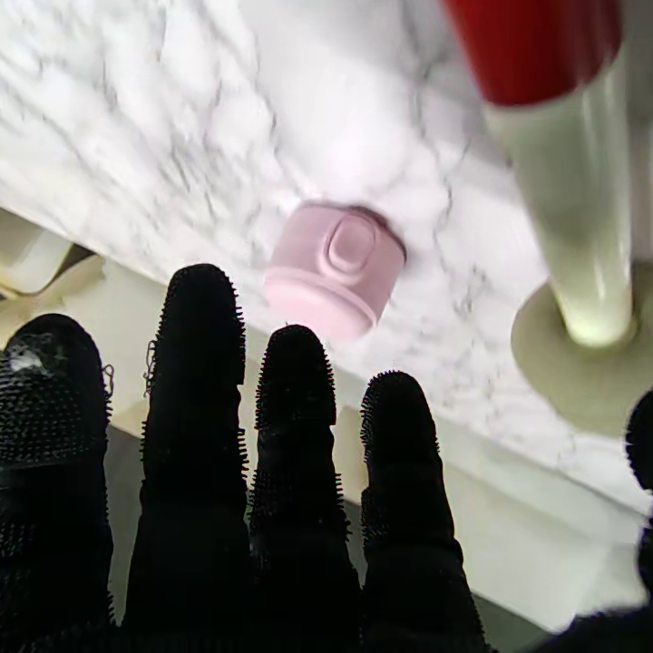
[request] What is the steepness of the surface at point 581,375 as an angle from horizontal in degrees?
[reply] 53
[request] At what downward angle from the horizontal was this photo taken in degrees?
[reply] 16
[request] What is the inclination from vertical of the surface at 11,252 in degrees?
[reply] 6
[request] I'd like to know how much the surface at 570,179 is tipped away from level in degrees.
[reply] 22
